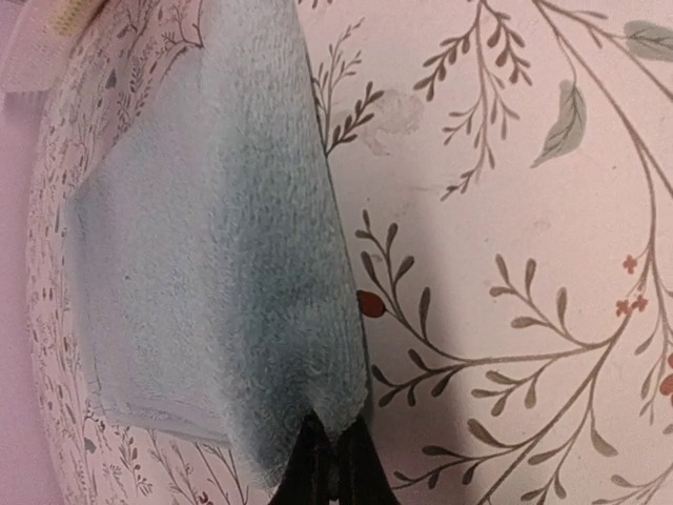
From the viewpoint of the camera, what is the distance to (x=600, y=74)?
0.242 feet

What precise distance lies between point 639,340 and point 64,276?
392 millimetres

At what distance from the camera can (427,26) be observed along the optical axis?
0.10 metres

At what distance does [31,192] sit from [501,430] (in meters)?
0.65

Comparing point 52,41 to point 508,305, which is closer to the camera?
point 508,305

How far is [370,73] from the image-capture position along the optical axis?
11.4 cm

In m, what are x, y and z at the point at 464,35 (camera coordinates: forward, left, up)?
(0.096, -0.042, 0.068)

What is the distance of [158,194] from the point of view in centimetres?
16.3

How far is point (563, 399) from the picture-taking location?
75 mm

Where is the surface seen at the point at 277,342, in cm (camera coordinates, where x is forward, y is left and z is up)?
(11.2, 1.8, -3.1)

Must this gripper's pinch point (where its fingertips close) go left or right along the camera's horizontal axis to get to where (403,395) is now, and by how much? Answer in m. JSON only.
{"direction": "right", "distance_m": 0.020}

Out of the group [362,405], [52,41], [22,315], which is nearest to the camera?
[362,405]

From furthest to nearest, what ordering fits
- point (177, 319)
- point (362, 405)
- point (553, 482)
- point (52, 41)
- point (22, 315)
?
point (22, 315) → point (52, 41) → point (177, 319) → point (362, 405) → point (553, 482)

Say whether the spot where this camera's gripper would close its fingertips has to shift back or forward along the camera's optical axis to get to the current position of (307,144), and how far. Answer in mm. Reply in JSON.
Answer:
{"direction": "forward", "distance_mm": 27}

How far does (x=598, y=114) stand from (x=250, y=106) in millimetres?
116

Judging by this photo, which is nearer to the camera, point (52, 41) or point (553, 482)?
point (553, 482)

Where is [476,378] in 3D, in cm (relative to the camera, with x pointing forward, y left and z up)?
(8.9, -3.9, -3.6)

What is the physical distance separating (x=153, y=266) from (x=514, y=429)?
0.17 meters

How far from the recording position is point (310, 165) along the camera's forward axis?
11.9cm

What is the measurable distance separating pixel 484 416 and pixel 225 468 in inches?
4.70

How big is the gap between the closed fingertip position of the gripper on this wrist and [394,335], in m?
0.03

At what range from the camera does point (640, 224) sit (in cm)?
6.8

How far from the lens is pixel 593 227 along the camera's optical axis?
75 millimetres

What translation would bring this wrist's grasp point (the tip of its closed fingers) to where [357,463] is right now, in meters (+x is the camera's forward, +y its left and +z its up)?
(-0.027, -0.005, 0.006)

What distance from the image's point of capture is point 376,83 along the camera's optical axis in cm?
11.2

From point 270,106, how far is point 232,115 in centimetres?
1.6

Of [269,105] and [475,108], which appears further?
[269,105]
